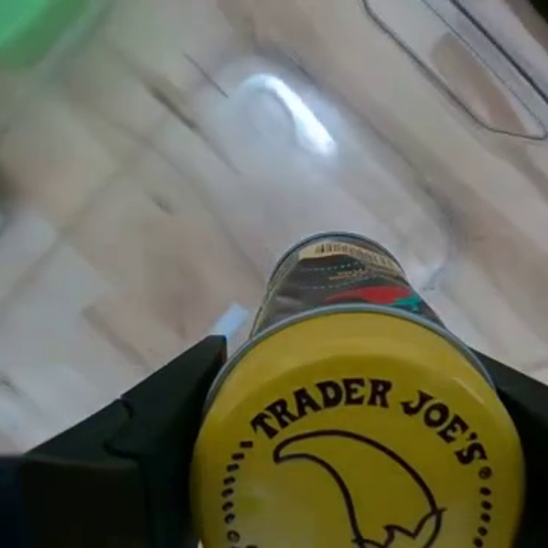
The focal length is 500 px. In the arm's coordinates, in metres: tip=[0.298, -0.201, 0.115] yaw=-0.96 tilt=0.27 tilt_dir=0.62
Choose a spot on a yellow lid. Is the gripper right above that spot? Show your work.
Yellow lid: pixel (358, 448)
Going straight down, the gripper lands at: (337, 360)
Offset right in the image: about -0.001 m
Offset up in the image: about -0.002 m
Image right, in the arm's axes = (cos(yaw), sin(yaw)) = (cos(-0.96), sin(-0.96)) = (0.574, -0.819)
Image up, in the arm's axes = (-sin(yaw), cos(yaw)) = (0.819, 0.574)
Move = offset right * image right + offset up * image up = -0.001 * (0.574, -0.819) + (-0.002) * (0.819, 0.574) = (-0.002, 0.000) m
Target = tip + move = (0.298, -0.201) + (-0.002, 0.000) = (0.296, -0.201) m
Length of the move = sqrt((-0.002)^2 + 0.000^2) = 0.002 m
Lined up (within 0.02 m)? 0.002 < 0.02, so yes
